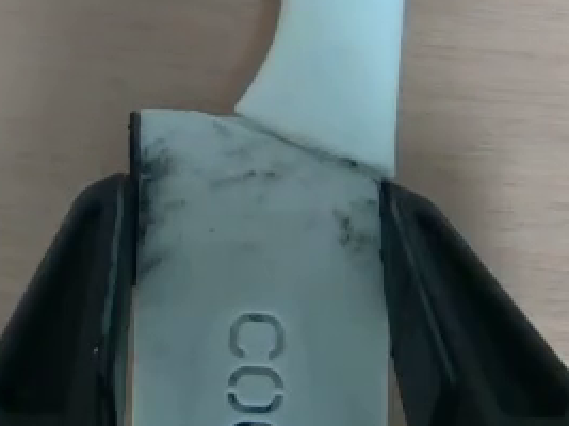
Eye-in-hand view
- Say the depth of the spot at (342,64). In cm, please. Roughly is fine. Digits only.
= 13
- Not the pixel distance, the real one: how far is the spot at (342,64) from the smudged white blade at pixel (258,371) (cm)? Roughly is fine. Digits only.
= 6
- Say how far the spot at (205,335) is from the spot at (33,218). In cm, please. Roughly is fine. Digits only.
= 4
